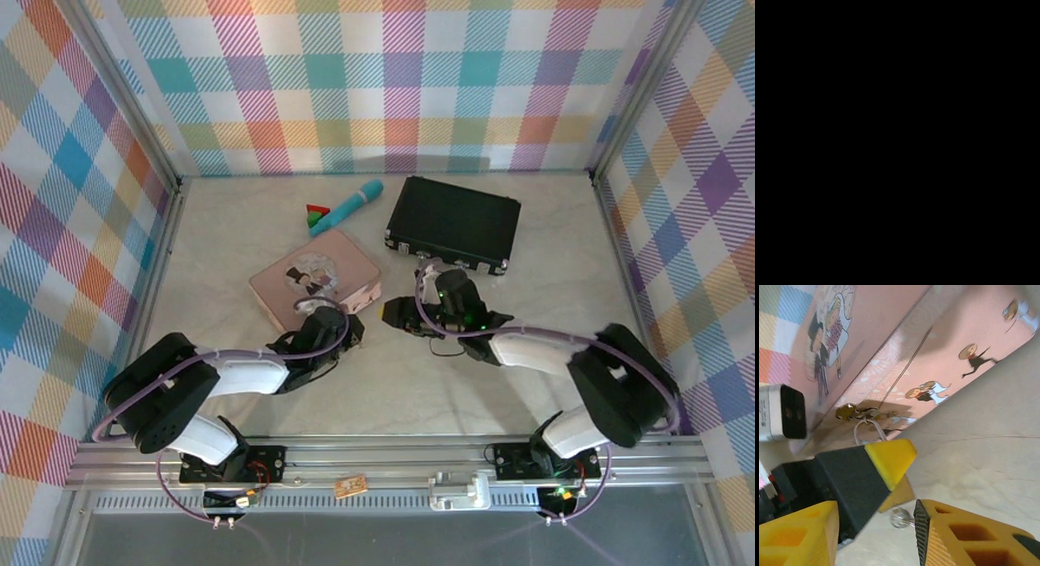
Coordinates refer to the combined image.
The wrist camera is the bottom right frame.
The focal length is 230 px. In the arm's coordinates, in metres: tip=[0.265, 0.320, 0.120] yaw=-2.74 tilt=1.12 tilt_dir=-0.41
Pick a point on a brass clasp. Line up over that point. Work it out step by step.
Brass clasp: pixel (845, 410)
Spot straight below the gripper: (1010, 501)
Offset right in the image: about -0.071 m
Offset up in the image: about 0.068 m
Image right, in the arm's axes = (cos(yaw), sin(yaw)) = (cos(-2.74), sin(-2.74)) = (-0.920, -0.391)
Image up, in the arm's axes = (-sin(yaw), cos(yaw)) = (0.391, -0.920)
Move = offset right * image right + offset up * image up = -0.071 * (-0.920, -0.391) + 0.068 * (0.391, -0.920) = (0.092, -0.035) m
Target = tip + move = (0.265, 0.320) + (0.092, -0.035) = (0.357, 0.285) m
Distance to move = sqrt(0.092^2 + (-0.035)^2) = 0.098 m
Lined up before moving (within 0.02 m)? 0.098 >= 0.02, so no
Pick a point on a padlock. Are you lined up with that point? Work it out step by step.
Padlock: pixel (865, 432)
Spot straight below the gripper: (1010, 501)
Offset right in the image: about -0.092 m
Offset up in the image: about 0.059 m
Image right, in the arm's axes = (cos(yaw), sin(yaw)) = (cos(-2.74), sin(-2.74)) = (-0.920, -0.391)
Image up, in the arm's axes = (-sin(yaw), cos(yaw)) = (0.391, -0.920)
Move = offset right * image right + offset up * image up = -0.092 * (-0.920, -0.391) + 0.059 * (0.391, -0.920) = (0.108, -0.018) m
Target = tip + move = (0.265, 0.320) + (0.108, -0.018) = (0.373, 0.302) m
Distance to move = sqrt(0.108^2 + (-0.018)^2) = 0.109 m
Lined up (within 0.02 m)? 0.109 >= 0.02, so no
